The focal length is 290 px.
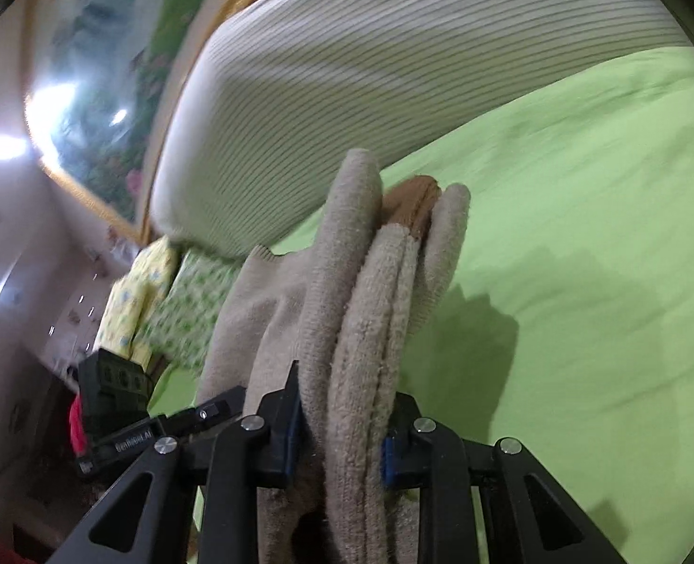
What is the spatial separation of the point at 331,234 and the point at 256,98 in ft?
1.27

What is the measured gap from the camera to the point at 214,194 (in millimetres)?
557

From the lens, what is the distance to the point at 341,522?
0.07m

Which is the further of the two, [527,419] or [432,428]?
[527,419]

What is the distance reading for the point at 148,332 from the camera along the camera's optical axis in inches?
27.35

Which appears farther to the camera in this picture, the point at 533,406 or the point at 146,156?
the point at 146,156

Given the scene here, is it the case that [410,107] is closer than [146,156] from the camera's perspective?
Yes

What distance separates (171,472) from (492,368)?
192 mm

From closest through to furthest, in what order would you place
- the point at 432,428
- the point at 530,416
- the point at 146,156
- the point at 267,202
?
the point at 432,428
the point at 530,416
the point at 267,202
the point at 146,156

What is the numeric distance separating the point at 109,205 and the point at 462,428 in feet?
5.73

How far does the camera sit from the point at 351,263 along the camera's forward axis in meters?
0.10

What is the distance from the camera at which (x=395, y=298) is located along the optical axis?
0.09 metres

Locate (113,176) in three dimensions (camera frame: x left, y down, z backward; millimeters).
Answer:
(1060, -504, -956)

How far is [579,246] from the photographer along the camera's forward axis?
0.17 m

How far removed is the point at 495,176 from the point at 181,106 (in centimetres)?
55.2

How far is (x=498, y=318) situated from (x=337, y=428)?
6.48 inches

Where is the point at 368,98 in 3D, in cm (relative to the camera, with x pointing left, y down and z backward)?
(-3.1, -24.3, -33.2)

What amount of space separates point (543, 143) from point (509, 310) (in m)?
0.19

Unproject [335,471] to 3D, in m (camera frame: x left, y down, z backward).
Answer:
(0.003, 0.057, -0.075)

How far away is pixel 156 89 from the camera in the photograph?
0.60 meters

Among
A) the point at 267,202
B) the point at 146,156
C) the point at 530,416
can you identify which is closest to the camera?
the point at 530,416

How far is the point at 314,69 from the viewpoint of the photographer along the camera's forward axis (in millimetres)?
311

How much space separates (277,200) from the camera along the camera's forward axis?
1.731ft
